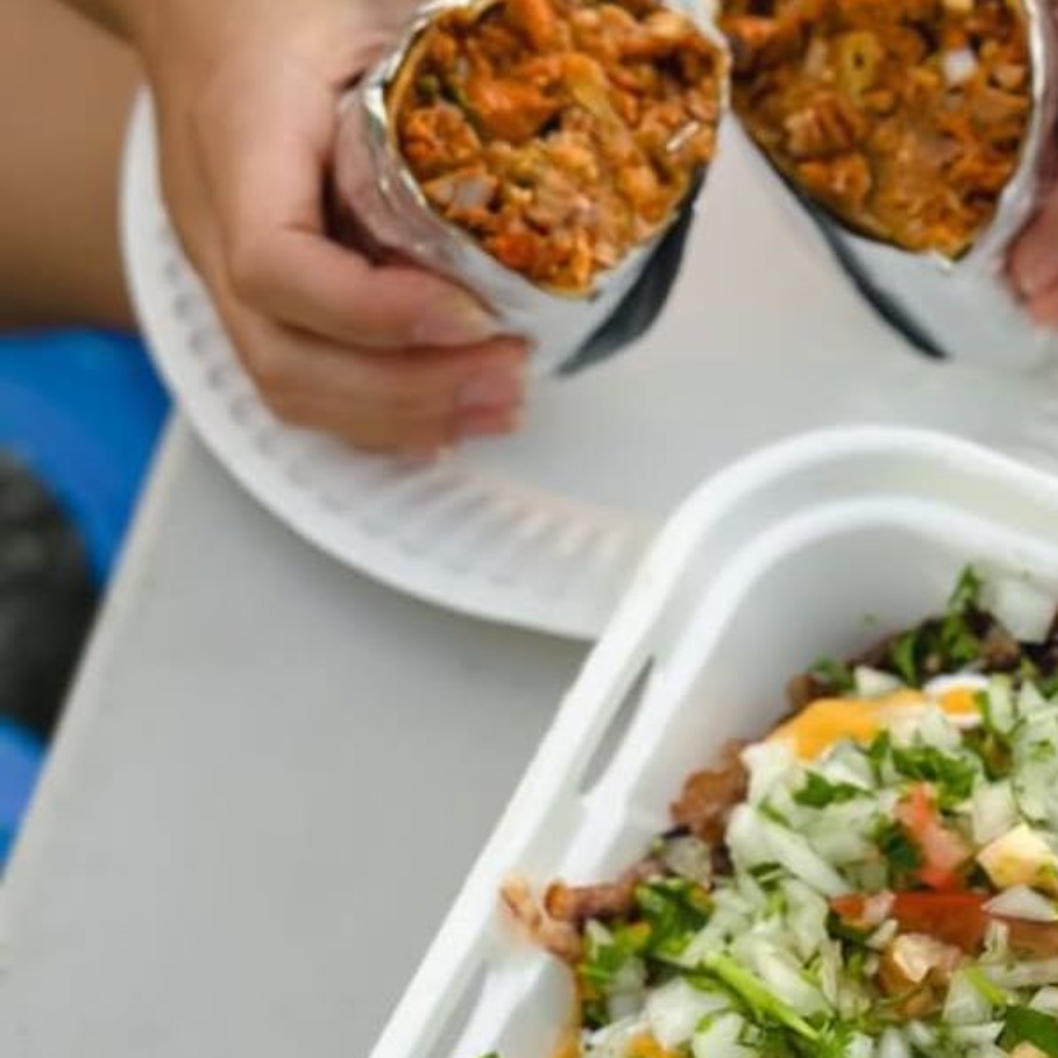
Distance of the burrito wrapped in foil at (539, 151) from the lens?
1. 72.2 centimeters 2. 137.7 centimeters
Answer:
1
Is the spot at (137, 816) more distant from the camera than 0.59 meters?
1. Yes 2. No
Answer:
1
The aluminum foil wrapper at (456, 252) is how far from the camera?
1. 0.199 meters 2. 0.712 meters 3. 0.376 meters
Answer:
2
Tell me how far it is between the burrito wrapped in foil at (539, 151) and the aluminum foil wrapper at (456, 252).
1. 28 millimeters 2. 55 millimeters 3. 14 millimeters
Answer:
1
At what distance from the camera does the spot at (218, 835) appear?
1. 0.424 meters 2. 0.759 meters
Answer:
2
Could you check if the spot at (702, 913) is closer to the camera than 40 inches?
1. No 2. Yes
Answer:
2
